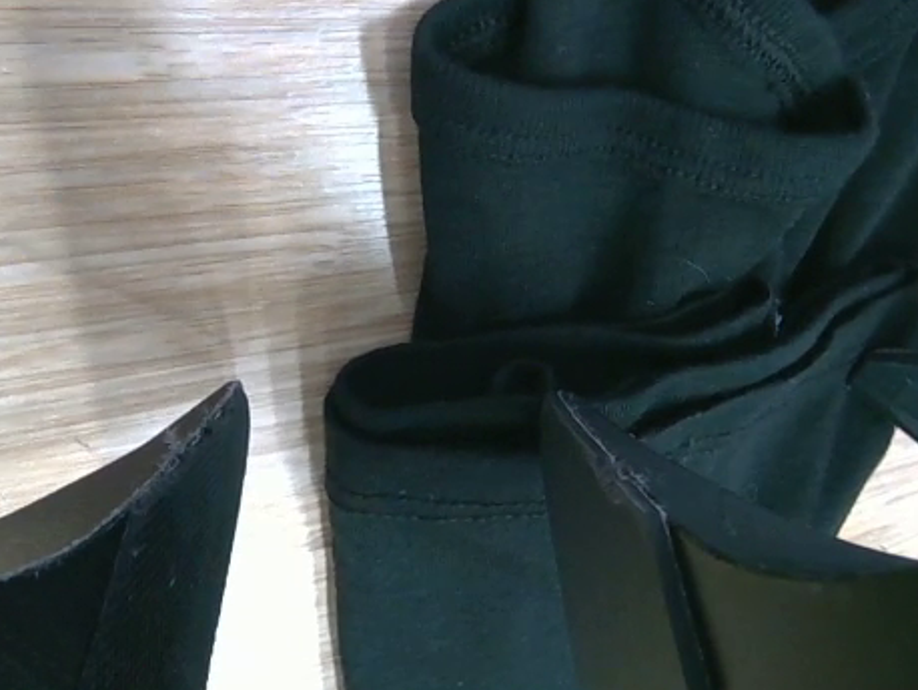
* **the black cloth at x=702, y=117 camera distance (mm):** 149
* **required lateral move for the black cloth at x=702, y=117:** right
